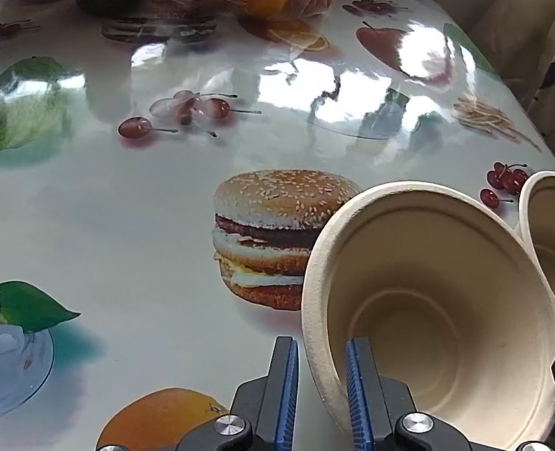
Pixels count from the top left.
Looking through the camera, the surface at <256, 172> is about 8.5 inches away.
Looking through the camera, the beige paper bowl at pixel <437, 326> is about 7.0 inches away.
Looking through the camera, the surface at <287, 66> is about 11.0 inches away.
Looking through the camera, the surface at <199, 108> is about 9.1 inches away.
Looking through the camera, the surface at <14, 215> is about 6.5 inches away.
Looking through the camera, the surface at <299, 267> is about 7.5 inches away.
